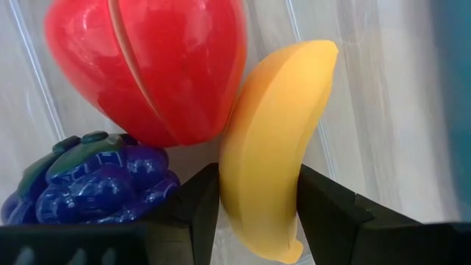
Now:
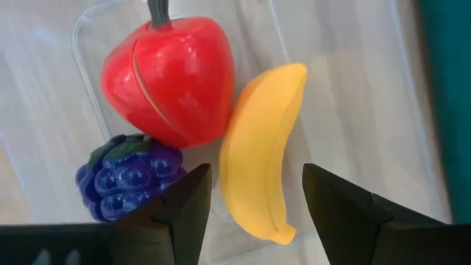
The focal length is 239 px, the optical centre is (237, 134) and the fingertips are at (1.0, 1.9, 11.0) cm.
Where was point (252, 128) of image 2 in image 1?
[273, 123]
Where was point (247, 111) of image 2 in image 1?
[266, 99]
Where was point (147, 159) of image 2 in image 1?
[121, 160]
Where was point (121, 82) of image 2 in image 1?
[79, 31]
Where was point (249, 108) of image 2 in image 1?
[269, 95]
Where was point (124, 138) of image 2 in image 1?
[78, 139]
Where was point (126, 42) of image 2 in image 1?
out of view
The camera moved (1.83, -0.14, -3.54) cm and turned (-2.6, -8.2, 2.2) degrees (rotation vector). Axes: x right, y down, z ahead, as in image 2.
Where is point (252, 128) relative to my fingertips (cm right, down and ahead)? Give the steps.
Match in image 1: (273, 123)
Lens distortion: small
Without the rotation = (273, 123) rotated by (2.6, 8.2, -2.2) degrees = (308, 109)
Parallax in x = 308 - 252 = 56 px
Pixels from centre = 308 - 237 = 71 px
Depth = (focal length * move right - pixels from centre * move ahead) / parallax = (239 * 1.83 - 71 * (-3.54)) / 56 = (437.37 - (-251.34)) / 56 = 688.71 / 56 = 12.3 cm
Right of the camera = (x - centre x) * depth / focal length = (252 - 237) * 12.3 / 239 = 0.8 cm
Down from the camera = (y - centre y) * depth / focal length = (128 - 134) * 12.3 / 239 = -0.3 cm
Offset = (right, down, depth) - fingertips = (0.8, -0.3, 12.3) - (1.0, 1.9, 11.0) = (-0.2, -2.2, 1.3) cm
Would closing now pinch that exact spot? no
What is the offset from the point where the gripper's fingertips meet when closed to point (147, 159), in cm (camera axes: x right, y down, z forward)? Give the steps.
Match in image 1: (121, 160)
Lens distortion: small
Without the rotation = (121, 160) rotated by (2.6, 8.2, -2.2) degrees = (162, 151)
Parallax in x = 162 - 147 = 15 px
Pixels from centre = 162 - 237 = -75 px
Depth = (focal length * move right - pixels from centre * move ahead) / parallax = (239 * 1.83 - (-75) * (-3.54)) / 15 = (437.37 - 265.5) / 15 = 171.87 / 15 = 11.5 cm
Right of the camera = (x - centre x) * depth / focal length = (147 - 237) * 11.5 / 239 = -4.3 cm
Down from the camera = (y - centre y) * depth / focal length = (159 - 134) * 11.5 / 239 = 1.2 cm
Offset = (right, down, depth) - fingertips = (-4.3, 1.2, 11.5) - (1.0, 1.9, 11.0) = (-5.3, -0.7, 0.5) cm
Would closing now pinch that exact spot? no
